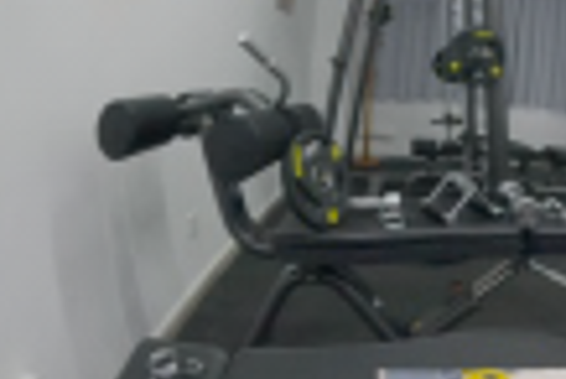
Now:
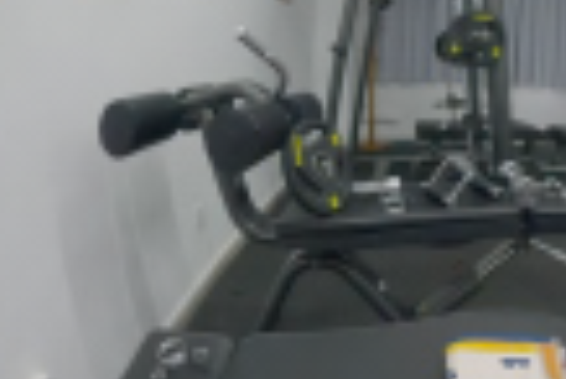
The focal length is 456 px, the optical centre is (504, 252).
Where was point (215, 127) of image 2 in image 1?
[214, 133]
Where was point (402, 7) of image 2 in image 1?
[401, 23]
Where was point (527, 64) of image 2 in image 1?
[523, 85]
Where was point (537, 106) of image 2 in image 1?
[532, 127]
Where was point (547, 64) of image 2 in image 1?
[543, 85]
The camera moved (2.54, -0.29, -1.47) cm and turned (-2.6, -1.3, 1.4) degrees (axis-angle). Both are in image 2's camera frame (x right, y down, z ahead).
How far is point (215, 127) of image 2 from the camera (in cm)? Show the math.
Match in image 1: (214, 133)
Lens distortion: too large to triangulate
Depth: about 79.4 cm
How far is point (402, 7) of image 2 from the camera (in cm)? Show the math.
Match in image 1: (401, 23)
Lens distortion: too large to triangulate
Depth: about 425.3 cm
